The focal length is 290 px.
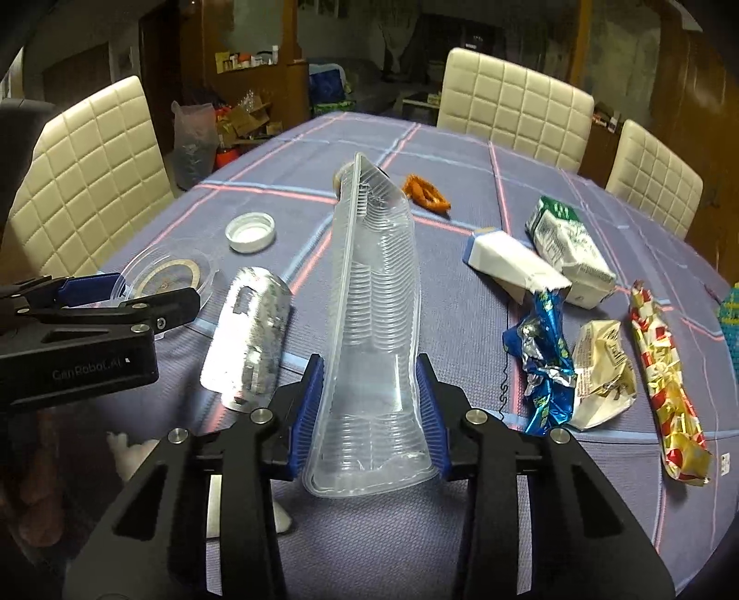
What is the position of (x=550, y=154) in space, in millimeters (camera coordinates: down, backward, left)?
(-361, -552, -463)

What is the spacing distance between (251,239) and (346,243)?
121mm

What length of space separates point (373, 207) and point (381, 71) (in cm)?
617.5

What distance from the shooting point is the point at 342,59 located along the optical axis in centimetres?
331.4

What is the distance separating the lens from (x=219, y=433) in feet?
0.23

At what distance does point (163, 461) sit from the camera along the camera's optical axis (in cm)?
5.0

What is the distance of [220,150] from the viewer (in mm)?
1921

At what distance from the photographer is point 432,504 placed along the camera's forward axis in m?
0.10

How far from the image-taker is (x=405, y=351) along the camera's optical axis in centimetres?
14.7

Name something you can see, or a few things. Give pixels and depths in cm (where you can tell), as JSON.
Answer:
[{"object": "table", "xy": [415, 538], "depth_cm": 9.1}, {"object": "cream packet", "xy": [600, 374], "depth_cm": 12.5}, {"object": "red-and-gold wrapper", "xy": [665, 387]}, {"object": "blue foil wrapper", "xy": [540, 364], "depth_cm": 13.1}, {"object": "crumpled silver wrapper", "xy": [251, 336], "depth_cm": 12.8}, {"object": "clear plastic tray", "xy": [374, 350]}]

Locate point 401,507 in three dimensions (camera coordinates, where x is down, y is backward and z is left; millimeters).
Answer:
(95, -102, -14)

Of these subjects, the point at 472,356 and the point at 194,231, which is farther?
the point at 194,231

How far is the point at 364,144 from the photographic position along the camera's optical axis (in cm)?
38.0

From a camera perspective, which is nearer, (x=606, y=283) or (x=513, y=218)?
(x=606, y=283)

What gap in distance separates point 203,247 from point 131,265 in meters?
0.08

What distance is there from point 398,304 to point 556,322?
0.299ft

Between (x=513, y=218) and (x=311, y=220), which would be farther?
(x=513, y=218)

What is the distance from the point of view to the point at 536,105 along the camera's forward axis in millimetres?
490
